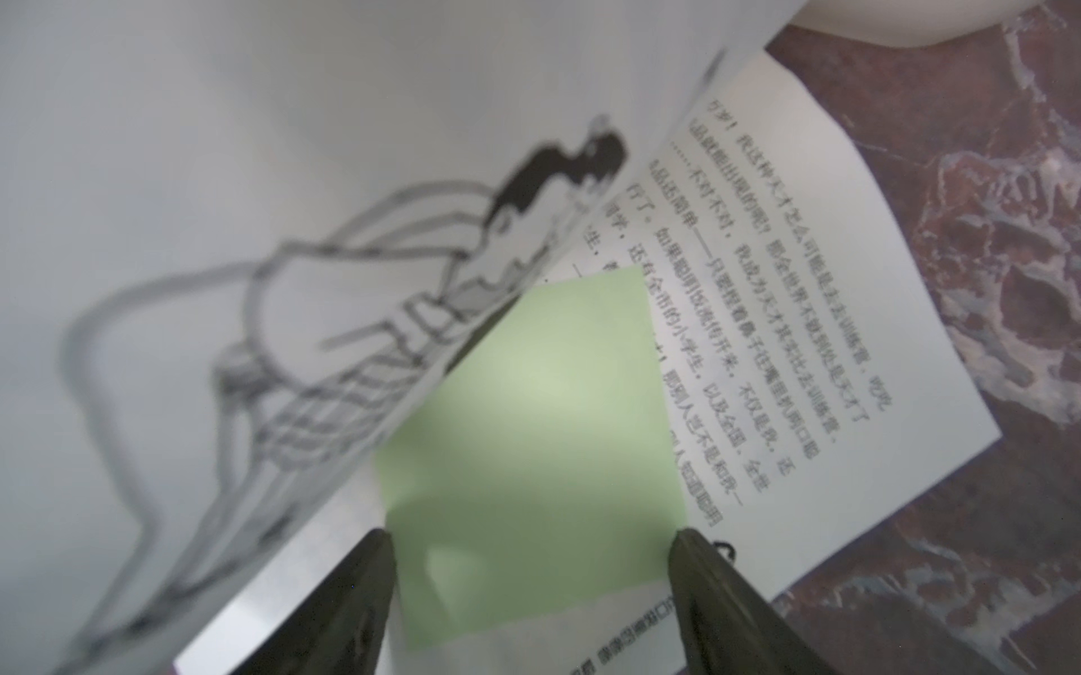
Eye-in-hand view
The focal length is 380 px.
How wide should I open the fingers to get around the sticky note, in inches?
=> 3.1 inches
the depth at the sticky note, in inches?
=> 4.0 inches
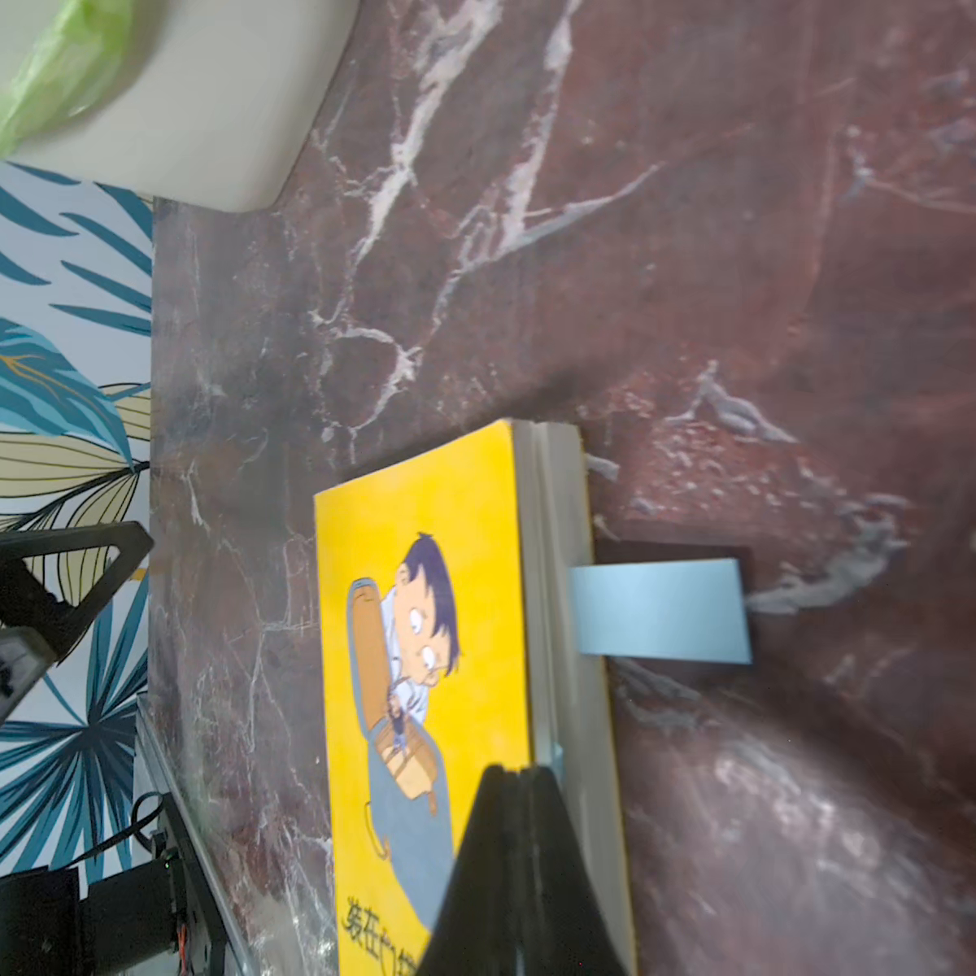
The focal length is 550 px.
the depth at the blue sticky note, in inches?
=> 4.7 inches
